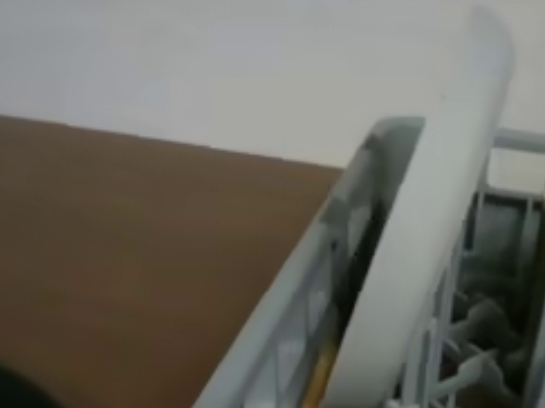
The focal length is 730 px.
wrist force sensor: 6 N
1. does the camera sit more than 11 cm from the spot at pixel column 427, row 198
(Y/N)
Y
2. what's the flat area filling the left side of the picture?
a brown surface, looks like a tabletop
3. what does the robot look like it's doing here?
maybe reaching into or sorting a basket, not clear
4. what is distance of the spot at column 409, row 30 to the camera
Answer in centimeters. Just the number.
58.6
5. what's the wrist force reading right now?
6 N
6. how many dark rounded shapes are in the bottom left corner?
one
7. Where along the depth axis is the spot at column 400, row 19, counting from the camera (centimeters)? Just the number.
58.4
